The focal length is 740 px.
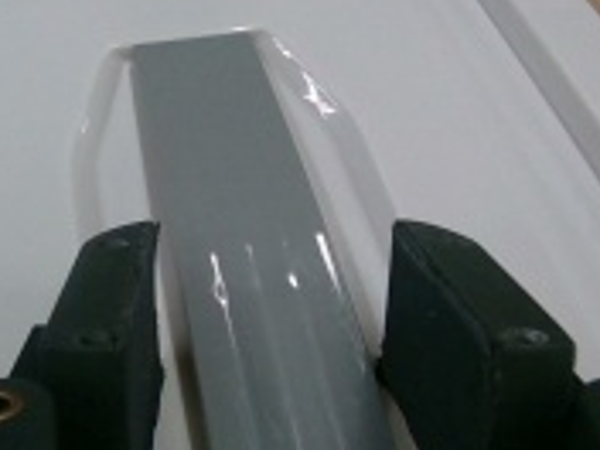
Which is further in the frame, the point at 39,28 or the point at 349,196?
the point at 39,28

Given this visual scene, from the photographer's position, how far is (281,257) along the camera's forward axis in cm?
13.3

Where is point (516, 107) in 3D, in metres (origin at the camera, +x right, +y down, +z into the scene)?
(0.053, -0.029, 0.192)

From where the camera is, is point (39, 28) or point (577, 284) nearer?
point (577, 284)

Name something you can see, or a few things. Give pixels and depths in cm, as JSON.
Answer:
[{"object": "grey handle strip", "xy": [277, 294], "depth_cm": 12.4}]

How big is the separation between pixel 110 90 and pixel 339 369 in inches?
4.28

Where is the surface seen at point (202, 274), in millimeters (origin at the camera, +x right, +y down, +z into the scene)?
(-17, 9, 128)

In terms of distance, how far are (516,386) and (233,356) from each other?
49 mm

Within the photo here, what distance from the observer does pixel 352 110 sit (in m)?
0.187

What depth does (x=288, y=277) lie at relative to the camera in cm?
12.8

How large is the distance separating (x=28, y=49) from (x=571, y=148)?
14.1cm

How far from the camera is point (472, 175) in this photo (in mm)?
179

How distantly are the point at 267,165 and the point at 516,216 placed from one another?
5.8 centimetres

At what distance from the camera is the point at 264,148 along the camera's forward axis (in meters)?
0.162

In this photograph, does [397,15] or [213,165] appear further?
[397,15]

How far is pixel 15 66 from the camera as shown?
19.1cm

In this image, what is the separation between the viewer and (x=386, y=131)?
184 millimetres

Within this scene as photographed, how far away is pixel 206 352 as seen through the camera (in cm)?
11.3
